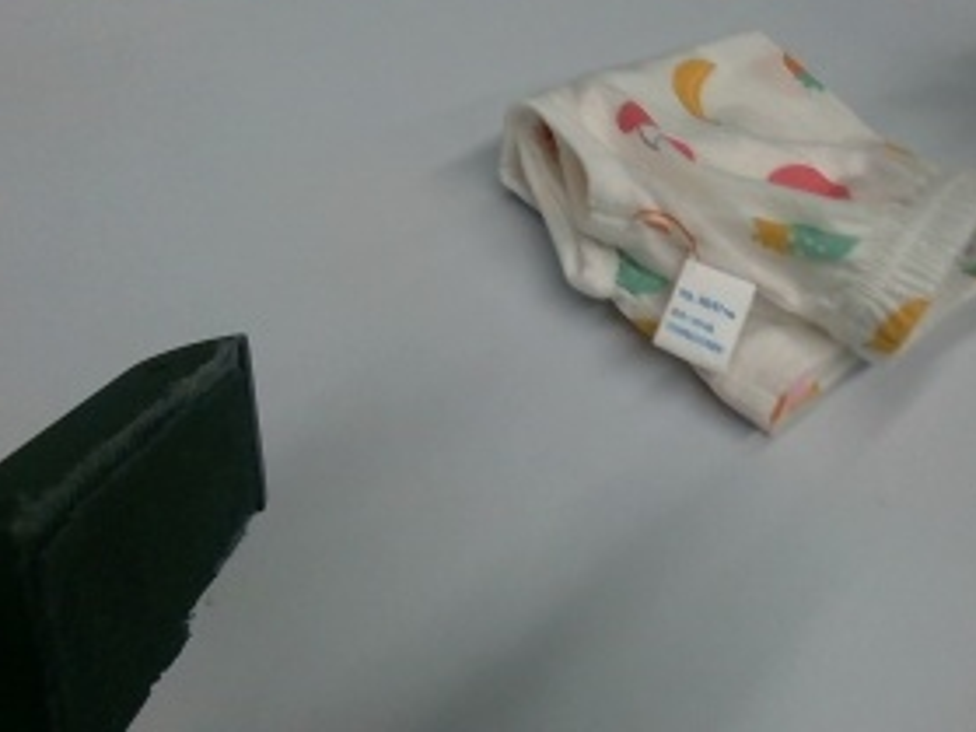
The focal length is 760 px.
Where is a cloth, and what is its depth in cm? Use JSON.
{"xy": [767, 215], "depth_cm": 21.5}
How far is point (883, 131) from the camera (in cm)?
32.5
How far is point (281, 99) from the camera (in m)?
0.26
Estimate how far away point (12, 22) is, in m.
0.26
